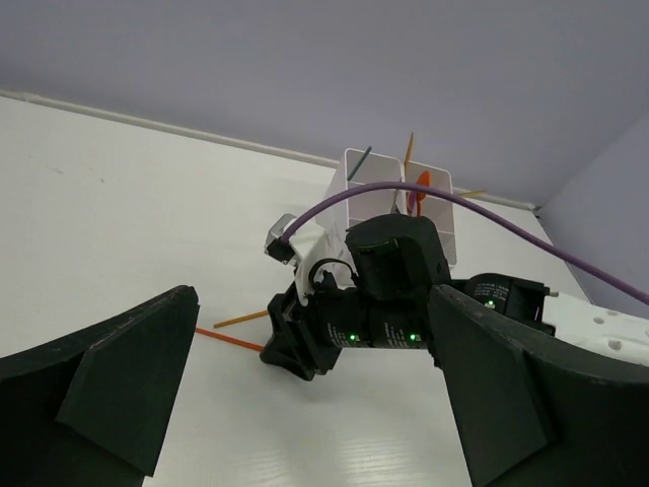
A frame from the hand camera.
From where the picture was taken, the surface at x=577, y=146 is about eighty-seven centimetres away.
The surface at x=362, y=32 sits sixty-one centimetres from the camera.
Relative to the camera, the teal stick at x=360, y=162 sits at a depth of fifty-eight centimetres.
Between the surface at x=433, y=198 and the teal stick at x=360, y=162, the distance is thirteen centimetres.
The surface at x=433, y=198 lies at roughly sixty-one centimetres from the camera.
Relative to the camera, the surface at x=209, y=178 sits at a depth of sixty-one centimetres.
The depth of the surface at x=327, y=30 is sixty centimetres.
